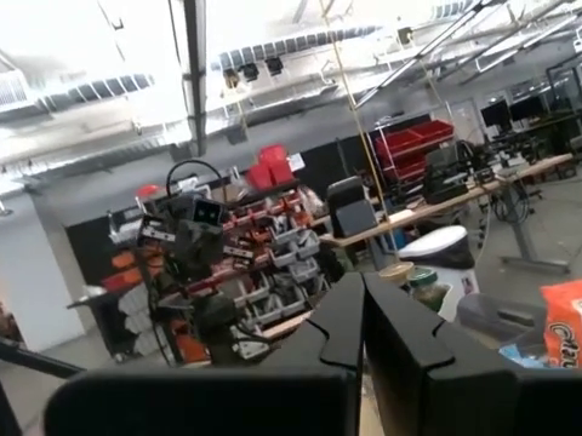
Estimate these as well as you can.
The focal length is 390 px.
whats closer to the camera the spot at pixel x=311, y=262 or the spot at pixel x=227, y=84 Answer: the spot at pixel x=311, y=262
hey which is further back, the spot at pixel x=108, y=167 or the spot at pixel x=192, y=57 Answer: the spot at pixel x=108, y=167
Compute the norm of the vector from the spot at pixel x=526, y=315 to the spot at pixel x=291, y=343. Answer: 44 centimetres
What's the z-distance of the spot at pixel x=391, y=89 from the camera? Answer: 505 centimetres
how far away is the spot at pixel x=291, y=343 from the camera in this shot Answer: 7 centimetres
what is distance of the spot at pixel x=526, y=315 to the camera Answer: 41 centimetres
